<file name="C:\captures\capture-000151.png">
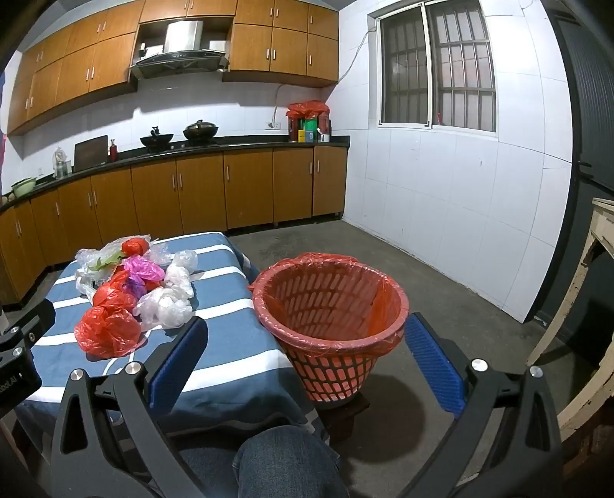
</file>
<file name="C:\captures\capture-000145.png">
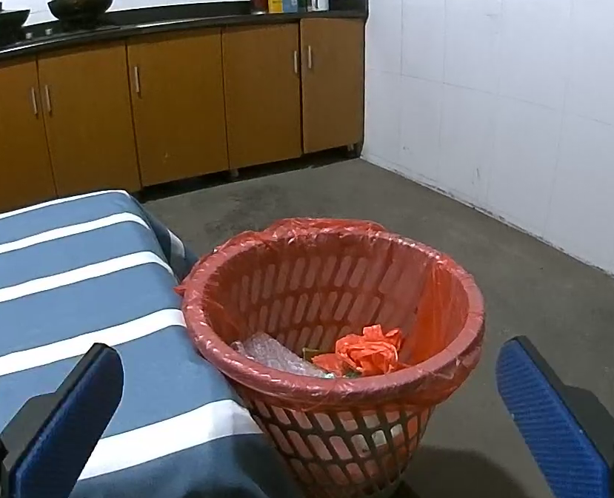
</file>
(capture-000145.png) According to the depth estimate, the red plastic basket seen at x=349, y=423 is 35 cm from the camera.
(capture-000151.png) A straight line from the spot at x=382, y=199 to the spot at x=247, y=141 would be 144 cm long.
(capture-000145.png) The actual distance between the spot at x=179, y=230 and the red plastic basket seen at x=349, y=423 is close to 145 cm.
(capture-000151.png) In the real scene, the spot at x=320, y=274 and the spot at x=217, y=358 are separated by 32 cm, point to point.
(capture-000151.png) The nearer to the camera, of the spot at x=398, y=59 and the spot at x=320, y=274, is the spot at x=320, y=274.
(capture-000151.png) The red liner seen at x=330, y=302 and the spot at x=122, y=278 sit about 46 cm from each other.
